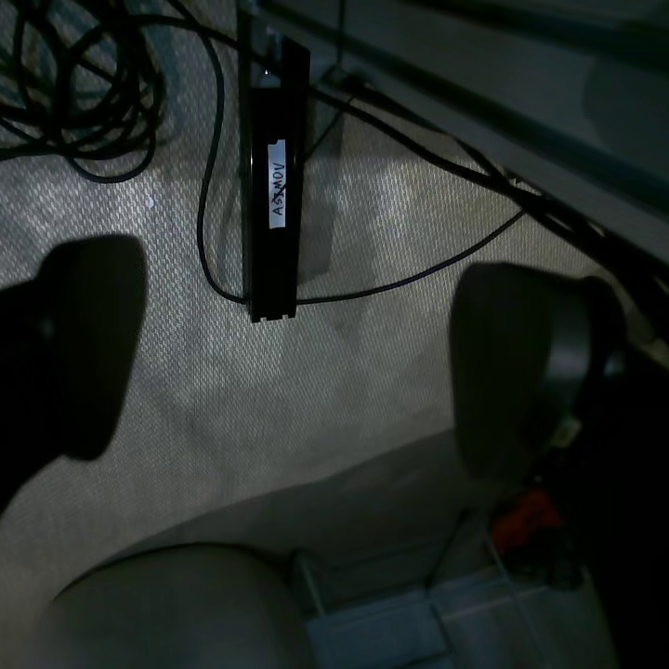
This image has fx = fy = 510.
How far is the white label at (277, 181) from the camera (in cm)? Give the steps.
True size: about 10.6 cm
Edge pixels: (277, 140), (278, 228)
Apparent size = sqrt((278 - 277)^2 + (228 - 140)^2) = 88 px
Distance = focal length * true size / apparent size = 510 * 10.6 / 88 = 61.4 cm
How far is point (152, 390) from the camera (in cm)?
84.1
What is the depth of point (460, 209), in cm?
80.9
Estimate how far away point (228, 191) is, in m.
0.666
